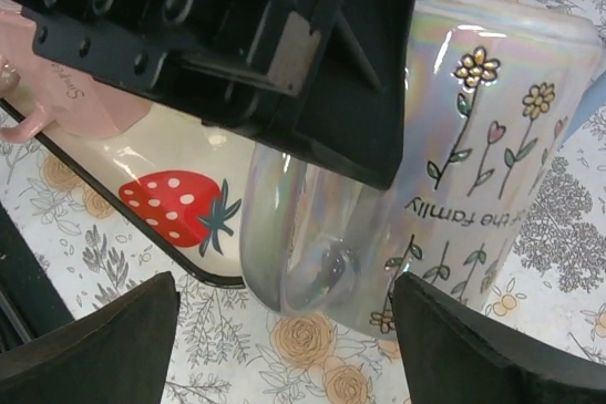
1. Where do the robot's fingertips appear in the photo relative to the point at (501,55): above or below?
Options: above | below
below
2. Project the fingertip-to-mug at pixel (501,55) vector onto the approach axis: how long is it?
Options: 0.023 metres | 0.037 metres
0.037 metres
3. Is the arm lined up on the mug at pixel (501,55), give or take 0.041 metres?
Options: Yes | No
No
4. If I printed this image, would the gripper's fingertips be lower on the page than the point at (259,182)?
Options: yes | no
yes
